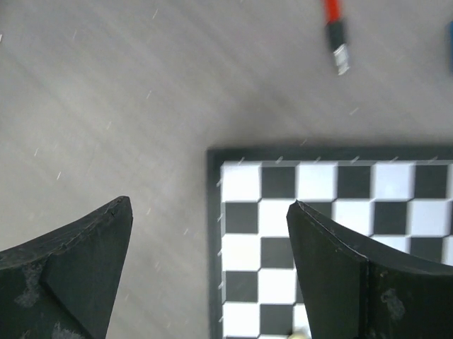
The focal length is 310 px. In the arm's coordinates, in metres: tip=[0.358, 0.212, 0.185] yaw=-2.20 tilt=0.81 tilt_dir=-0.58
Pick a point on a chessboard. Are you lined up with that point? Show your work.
Chessboard: at (422, 198)
Going straight down, the gripper lands at: (219, 177)
Offset right in the image ≈ 0.193 m
Offset up in the image ≈ -0.018 m
Image right, in the arm's axes = (cos(yaw), sin(yaw)) = (cos(-2.20), sin(-2.20)) = (-0.589, -0.808)
Image up, in the arm's axes = (-sin(yaw), cos(yaw)) = (0.808, -0.589)
Move = offset right * image right + offset up * image up = 0.193 * (-0.589, -0.808) + (-0.018) * (0.808, -0.589) = (-0.128, -0.145) m
Goal = tip + move = (0.358, 0.212) + (-0.128, -0.145) = (0.230, 0.067) m
Length of the move = sqrt((-0.128)^2 + (-0.145)^2) = 0.193 m
Lined up (within 0.02 m)? 0.193 >= 0.02, so no
